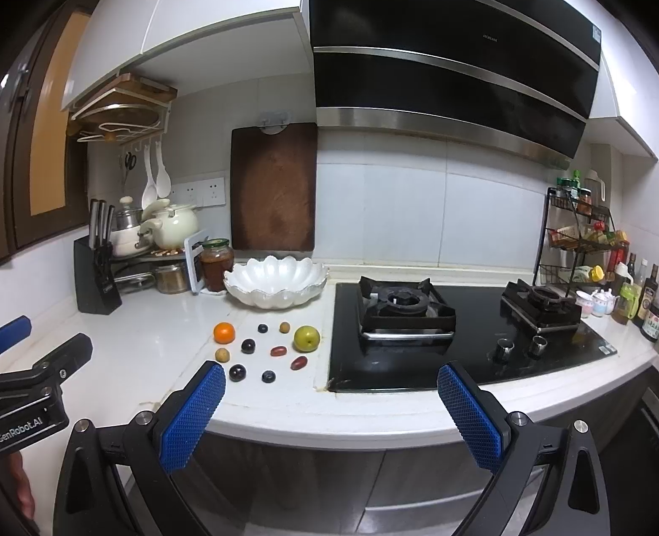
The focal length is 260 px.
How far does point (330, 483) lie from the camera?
1.186 feet

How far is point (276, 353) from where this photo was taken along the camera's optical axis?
44.7 cm

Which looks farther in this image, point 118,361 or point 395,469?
point 118,361

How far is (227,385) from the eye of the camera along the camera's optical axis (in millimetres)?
368

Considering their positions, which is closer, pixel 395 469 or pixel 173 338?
pixel 395 469

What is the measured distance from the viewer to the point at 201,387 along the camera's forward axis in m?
0.083

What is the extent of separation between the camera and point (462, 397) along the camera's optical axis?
8.2 centimetres

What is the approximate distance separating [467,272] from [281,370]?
69.4 centimetres

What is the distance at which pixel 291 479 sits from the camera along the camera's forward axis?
0.365m

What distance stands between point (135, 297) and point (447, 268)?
1.036 metres

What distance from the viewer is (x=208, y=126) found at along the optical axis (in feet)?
2.314

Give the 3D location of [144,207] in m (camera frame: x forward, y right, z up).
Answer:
(0.672, -0.597, 0.206)

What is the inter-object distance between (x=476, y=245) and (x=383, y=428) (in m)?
0.716

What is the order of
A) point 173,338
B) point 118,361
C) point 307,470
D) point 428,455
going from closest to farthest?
point 428,455 < point 307,470 < point 118,361 < point 173,338

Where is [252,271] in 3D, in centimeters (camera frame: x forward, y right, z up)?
(76.5, -23.3, -0.8)

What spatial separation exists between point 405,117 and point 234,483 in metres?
0.981

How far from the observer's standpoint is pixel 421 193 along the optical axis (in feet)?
2.457

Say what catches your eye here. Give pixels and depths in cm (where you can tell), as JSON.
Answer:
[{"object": "empty white scalloped bowl", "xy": [277, 282], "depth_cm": 77.3}, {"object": "black gas stove", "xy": [454, 328], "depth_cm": 49.1}, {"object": "green apple", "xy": [307, 339], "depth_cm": 45.0}, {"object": "spice rack", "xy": [576, 235]}]
